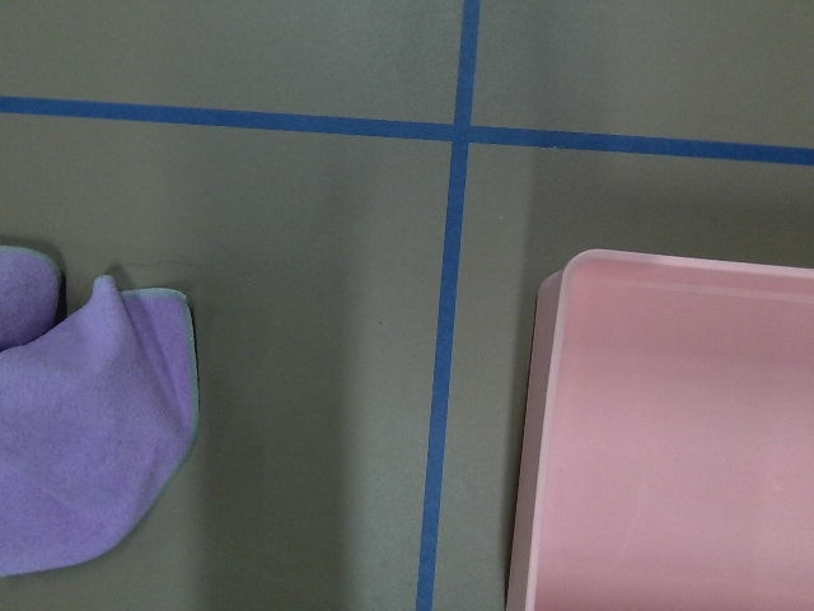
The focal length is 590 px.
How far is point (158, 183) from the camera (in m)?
0.360
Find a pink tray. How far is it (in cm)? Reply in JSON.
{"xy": [665, 497], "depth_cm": 35.3}
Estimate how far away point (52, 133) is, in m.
0.361
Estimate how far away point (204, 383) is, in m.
0.364
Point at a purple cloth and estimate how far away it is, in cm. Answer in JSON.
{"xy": [99, 393], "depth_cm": 31.5}
